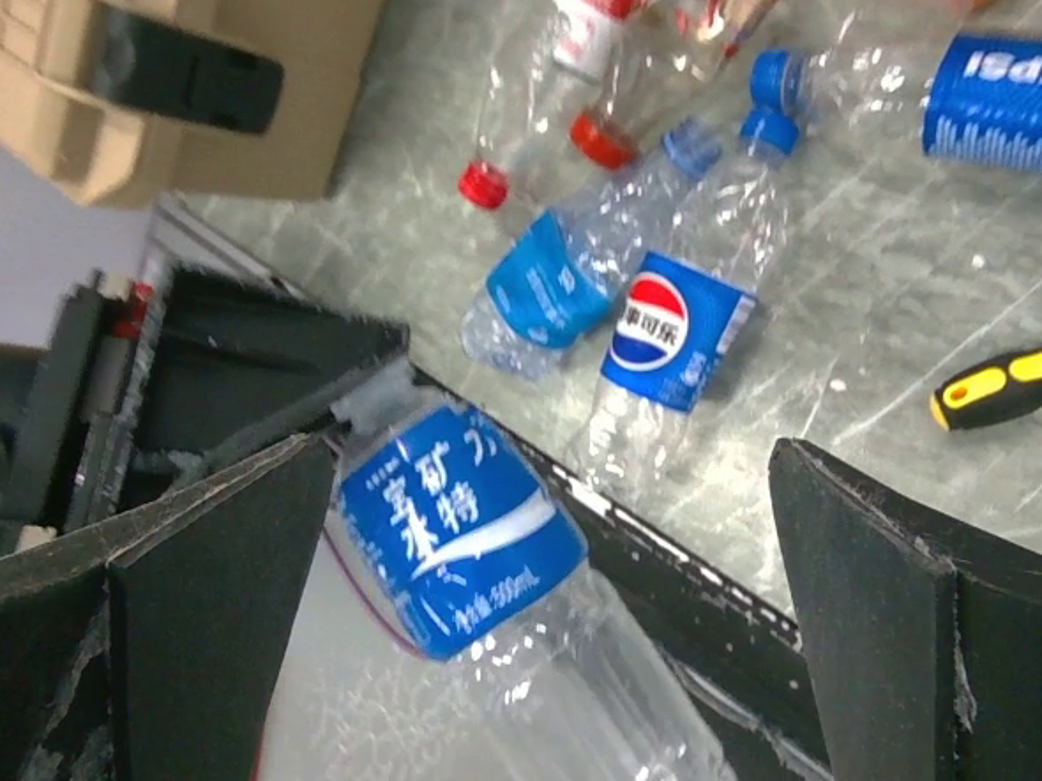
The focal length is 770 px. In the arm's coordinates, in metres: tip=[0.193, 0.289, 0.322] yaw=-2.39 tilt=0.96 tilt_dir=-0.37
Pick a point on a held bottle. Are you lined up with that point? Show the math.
Held bottle: at (461, 525)
Going straight down, the gripper lands at: (870, 369)
Gap right in the picture ~ -0.074 m
Gap up in the picture ~ -0.039 m
Picture right, in the arm's axes = (cos(yaw), sin(yaw)) = (cos(-2.39), sin(-2.39)) = (-0.731, -0.683)
Picture up, in the arm's axes = (-sin(yaw), cos(yaw)) = (0.683, -0.731)
Move = gap right * picture right + gap up * picture up = -0.074 * (-0.731, -0.683) + (-0.039) * (0.683, -0.731) = (0.027, 0.079) m
New position = tip + move = (0.193, 0.289) + (0.027, 0.079) = (0.220, 0.368) m
Distance to move = sqrt(0.027**2 + 0.079**2) = 0.083 m
Lined up (within 0.02 m)? 0.083 >= 0.02, so no
